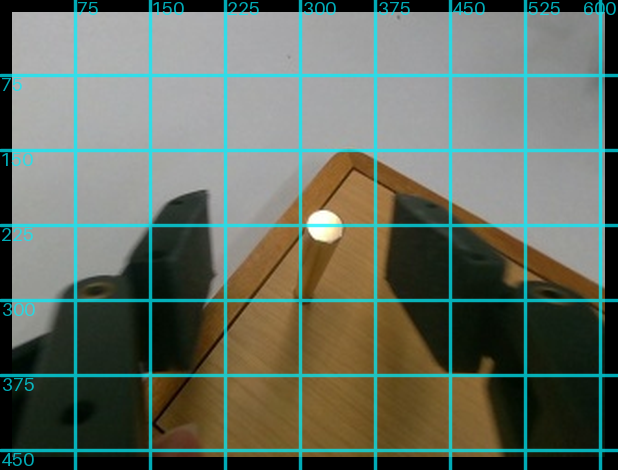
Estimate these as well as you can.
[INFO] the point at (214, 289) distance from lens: 13.6 centimetres
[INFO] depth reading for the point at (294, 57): 20.9 centimetres
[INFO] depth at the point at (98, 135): 16.1 centimetres
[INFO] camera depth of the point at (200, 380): 10.0 centimetres
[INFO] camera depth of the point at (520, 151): 20.0 centimetres
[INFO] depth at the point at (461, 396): 11.0 centimetres
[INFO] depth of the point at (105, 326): 6.2 centimetres
